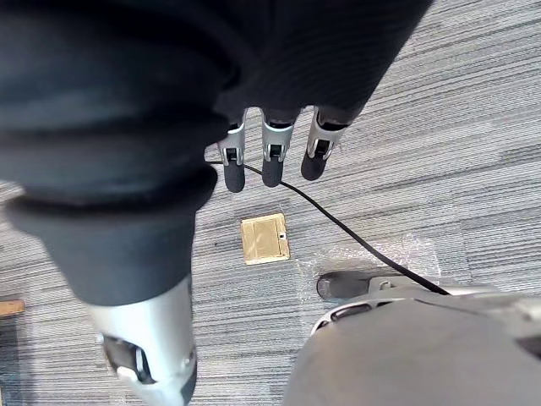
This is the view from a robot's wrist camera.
So is pixel [435, 165] further from the camera than 390 millimeters, would you say? (yes/no) yes
Nearer to camera: pixel [377, 299], or pixel [291, 260]? Use a full sentence. Between pixel [377, 299] and pixel [291, 260], the one that comes first in depth is pixel [377, 299].
Which is the more distant of pixel [450, 121] and pixel [297, 24]? Use a full sentence. When pixel [450, 121] and pixel [297, 24] are compared by camera distance, the farther is pixel [450, 121].
So how far is pixel [291, 260] from pixel [377, 299], in mm? Tell me briefly. distance from pixel [291, 260] to pixel [377, 299] is roughly 390 millimeters
So how far away from us is pixel [430, 213] in this picture, in mm? Use a full sentence. The distance between the camera and pixel [430, 213] comes out to 523 millimeters.
Report the depth value at pixel [362, 381]. I need it in mm. Use a full sentence. From where the picture was taken, pixel [362, 381] is about 124 millimeters away.
Tell me the distance between pixel [450, 121] and pixel [297, 24]. I need it in mm. Tell me briefly. From pixel [450, 121] to pixel [297, 24] it is 631 millimeters.
